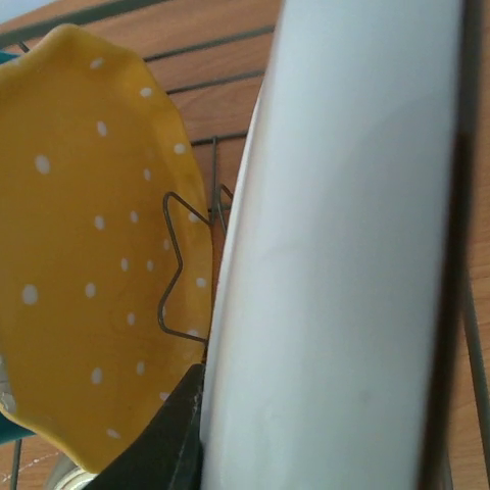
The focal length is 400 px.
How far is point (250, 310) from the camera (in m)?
0.068
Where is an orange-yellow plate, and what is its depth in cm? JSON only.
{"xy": [71, 147], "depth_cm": 16.7}
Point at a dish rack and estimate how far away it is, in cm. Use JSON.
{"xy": [15, 38], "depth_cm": 43.3}
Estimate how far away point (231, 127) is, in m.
0.315
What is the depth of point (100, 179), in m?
0.184
